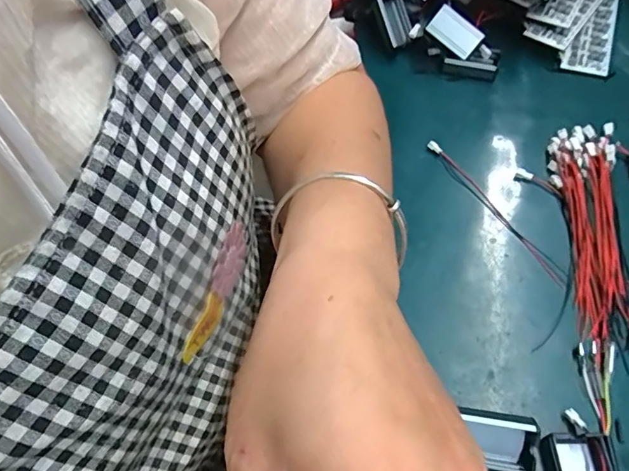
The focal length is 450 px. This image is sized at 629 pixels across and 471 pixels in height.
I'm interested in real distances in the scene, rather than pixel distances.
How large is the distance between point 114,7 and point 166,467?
216mm

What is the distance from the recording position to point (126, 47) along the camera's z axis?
171 mm

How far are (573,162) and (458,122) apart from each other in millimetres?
100

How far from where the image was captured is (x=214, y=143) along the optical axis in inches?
8.40

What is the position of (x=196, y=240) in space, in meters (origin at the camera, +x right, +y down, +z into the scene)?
(-0.053, 0.003, 0.203)

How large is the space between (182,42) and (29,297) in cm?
11.5

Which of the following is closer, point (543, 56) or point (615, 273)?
point (615, 273)

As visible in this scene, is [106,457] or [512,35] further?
[512,35]

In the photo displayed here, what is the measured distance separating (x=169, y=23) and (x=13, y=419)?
0.157 metres

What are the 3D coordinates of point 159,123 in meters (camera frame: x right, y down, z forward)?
(-0.063, -0.045, 0.188)

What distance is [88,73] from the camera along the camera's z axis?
0.168 m

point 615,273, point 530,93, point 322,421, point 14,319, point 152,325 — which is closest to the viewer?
point 322,421

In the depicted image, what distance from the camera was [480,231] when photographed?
356 mm

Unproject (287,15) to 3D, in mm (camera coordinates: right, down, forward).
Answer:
(-15, -116, 247)

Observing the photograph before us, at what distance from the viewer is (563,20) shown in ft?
1.468

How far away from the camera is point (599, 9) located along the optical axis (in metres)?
0.482

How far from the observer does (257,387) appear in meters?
0.133

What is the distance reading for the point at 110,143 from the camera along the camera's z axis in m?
0.168

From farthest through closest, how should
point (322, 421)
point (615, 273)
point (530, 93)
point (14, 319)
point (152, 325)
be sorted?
point (530, 93)
point (615, 273)
point (152, 325)
point (14, 319)
point (322, 421)

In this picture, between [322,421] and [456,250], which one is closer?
[322,421]

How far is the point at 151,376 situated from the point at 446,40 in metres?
0.404

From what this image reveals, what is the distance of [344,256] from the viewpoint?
16.3cm

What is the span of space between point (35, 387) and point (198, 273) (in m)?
0.077
